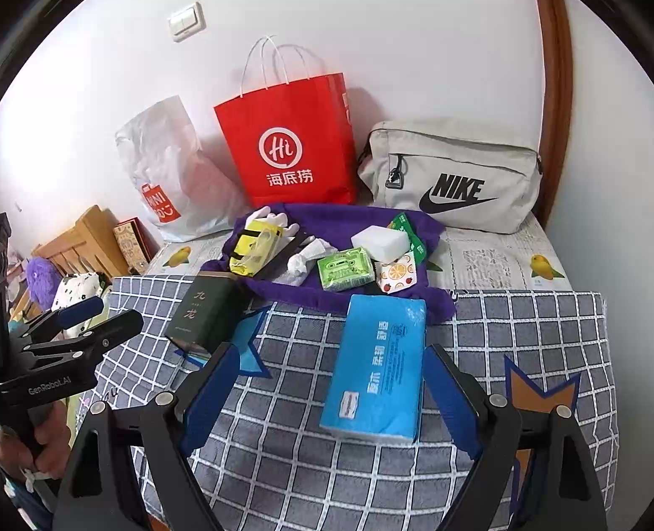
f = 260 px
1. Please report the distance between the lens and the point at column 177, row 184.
The depth is 16.7 in.
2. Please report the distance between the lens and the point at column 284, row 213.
The depth is 20.3 in.
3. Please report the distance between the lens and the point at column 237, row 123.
The depth is 16.3 in.
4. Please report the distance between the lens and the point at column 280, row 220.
The depth is 18.5 in.
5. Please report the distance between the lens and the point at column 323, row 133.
The depth is 16.0 in.
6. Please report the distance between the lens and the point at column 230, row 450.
The depth is 9.2 in.
